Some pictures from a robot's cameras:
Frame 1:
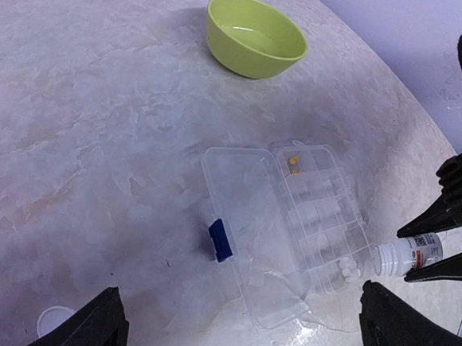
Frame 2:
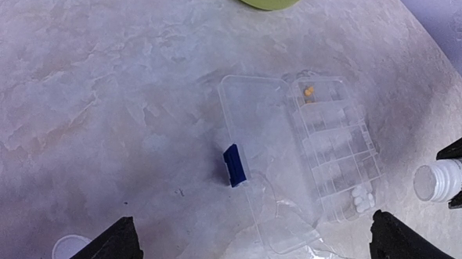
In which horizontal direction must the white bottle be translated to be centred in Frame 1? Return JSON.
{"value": "left"}
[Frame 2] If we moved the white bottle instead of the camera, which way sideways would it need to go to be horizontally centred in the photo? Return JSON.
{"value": "left"}
